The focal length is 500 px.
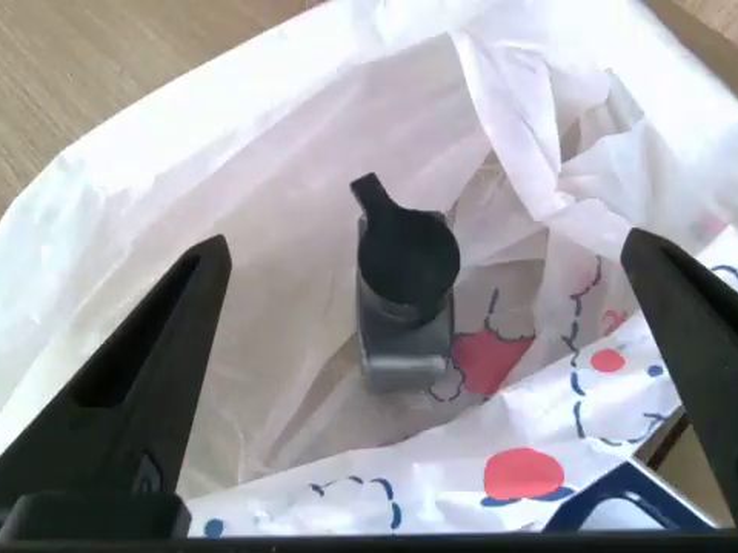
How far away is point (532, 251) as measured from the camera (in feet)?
0.85

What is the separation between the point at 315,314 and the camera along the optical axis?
0.27 m

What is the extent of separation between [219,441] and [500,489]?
0.466 feet

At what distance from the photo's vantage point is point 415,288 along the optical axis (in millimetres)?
139

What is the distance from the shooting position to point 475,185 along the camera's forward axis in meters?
0.28

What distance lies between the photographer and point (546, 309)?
0.24 metres

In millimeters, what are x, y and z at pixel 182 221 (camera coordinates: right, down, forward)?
(-82, -24, 218)

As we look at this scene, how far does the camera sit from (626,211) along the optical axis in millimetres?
213

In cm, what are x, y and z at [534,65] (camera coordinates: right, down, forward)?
(7.7, -9.9, 22.8)

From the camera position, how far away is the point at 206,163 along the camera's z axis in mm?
205

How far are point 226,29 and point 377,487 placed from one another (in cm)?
31.3

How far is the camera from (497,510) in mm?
159

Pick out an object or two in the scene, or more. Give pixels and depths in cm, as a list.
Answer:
- dark bottle (403, 300): 13.9 cm

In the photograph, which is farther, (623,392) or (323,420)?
(323,420)

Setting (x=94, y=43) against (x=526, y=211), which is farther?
(x=94, y=43)

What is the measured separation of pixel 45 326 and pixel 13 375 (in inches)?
0.91

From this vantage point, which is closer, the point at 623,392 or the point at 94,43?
the point at 623,392

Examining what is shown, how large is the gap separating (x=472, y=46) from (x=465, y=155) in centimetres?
5.9
